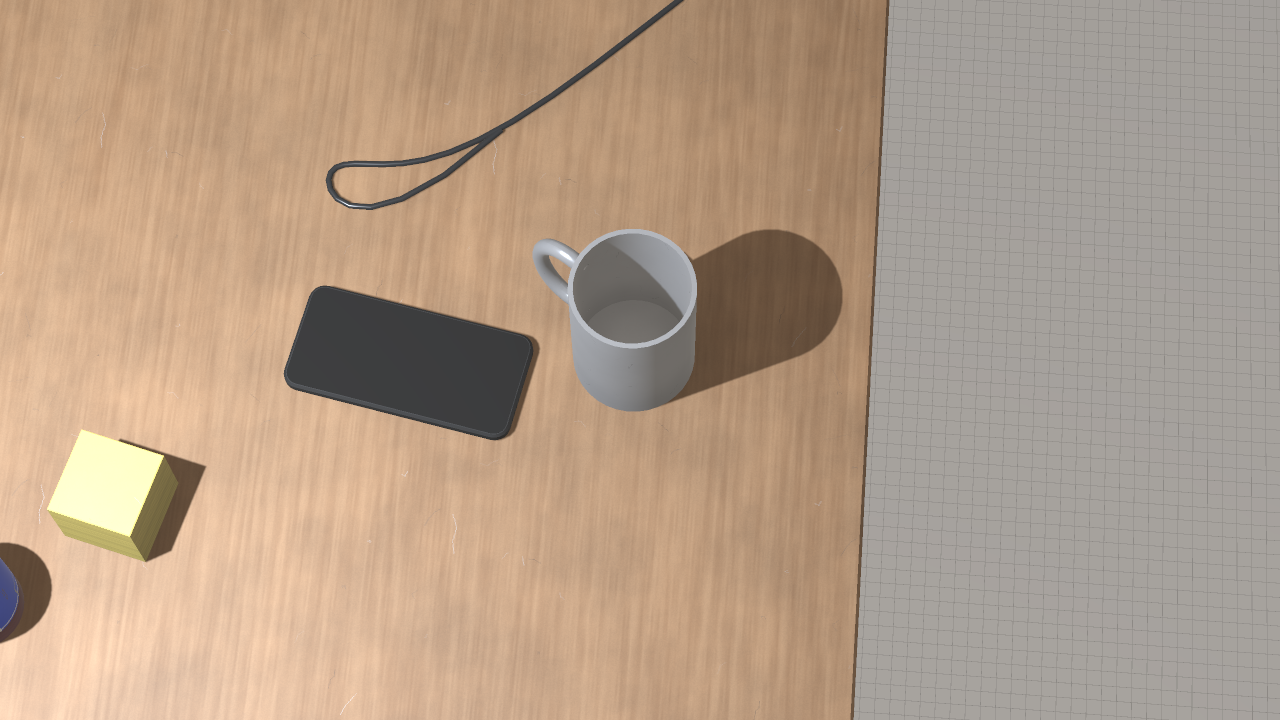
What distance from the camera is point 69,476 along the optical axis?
1573 mm

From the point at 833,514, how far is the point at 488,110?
0.345 meters

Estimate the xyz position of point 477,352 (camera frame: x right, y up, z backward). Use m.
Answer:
(-0.100, 0.005, -1.646)

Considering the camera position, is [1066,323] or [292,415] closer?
[292,415]

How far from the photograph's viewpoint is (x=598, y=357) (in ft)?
5.155

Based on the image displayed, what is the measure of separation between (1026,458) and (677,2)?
2.450 ft

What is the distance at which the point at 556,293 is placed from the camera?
1.638 meters

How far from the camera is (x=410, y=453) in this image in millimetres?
1632

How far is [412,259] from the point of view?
1.678 m

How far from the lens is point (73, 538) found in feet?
5.292

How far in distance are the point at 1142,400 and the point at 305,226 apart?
941mm

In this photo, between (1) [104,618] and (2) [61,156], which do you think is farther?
(2) [61,156]

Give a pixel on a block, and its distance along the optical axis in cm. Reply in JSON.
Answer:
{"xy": [113, 495], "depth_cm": 156.8}

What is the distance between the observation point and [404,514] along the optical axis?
161.8 cm

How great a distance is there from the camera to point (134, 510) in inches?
61.61

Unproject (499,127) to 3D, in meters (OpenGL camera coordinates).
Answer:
(-0.089, 0.148, -1.706)

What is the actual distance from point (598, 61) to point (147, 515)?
16.20 inches

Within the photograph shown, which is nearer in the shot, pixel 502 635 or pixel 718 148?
pixel 502 635
